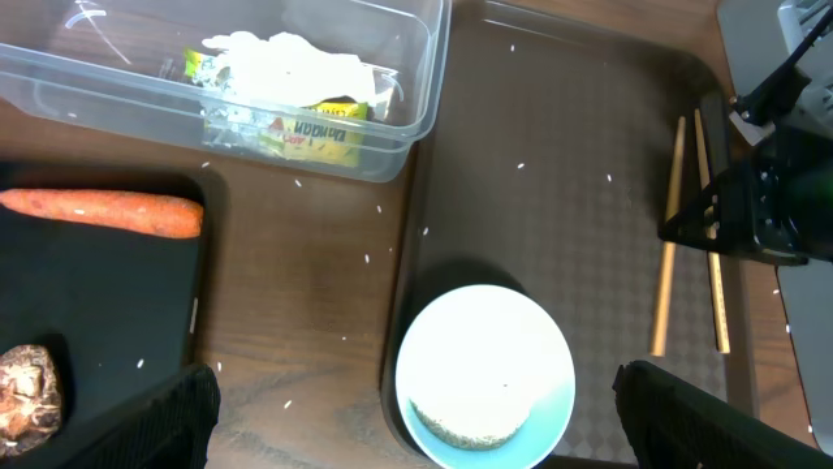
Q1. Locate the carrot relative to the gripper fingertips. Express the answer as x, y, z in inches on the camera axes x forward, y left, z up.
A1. [7.4, 8.5, 1.9]

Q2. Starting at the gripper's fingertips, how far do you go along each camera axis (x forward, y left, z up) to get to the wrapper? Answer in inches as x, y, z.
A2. [7.1, 2.8, 4.0]

